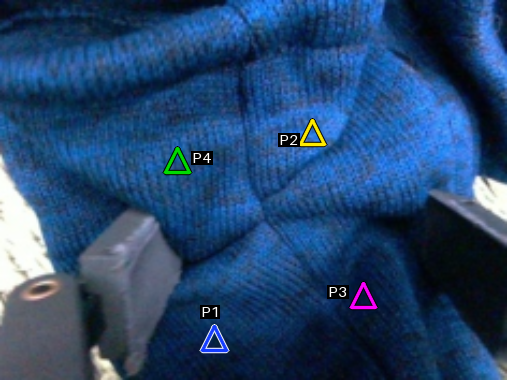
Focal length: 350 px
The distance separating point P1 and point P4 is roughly 4.3 centimeters.
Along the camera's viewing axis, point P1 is 8.2 centimeters out.
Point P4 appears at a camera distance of 7.7 centimeters.
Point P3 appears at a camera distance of 8.3 centimeters.
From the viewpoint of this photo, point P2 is 8.0 centimeters away.
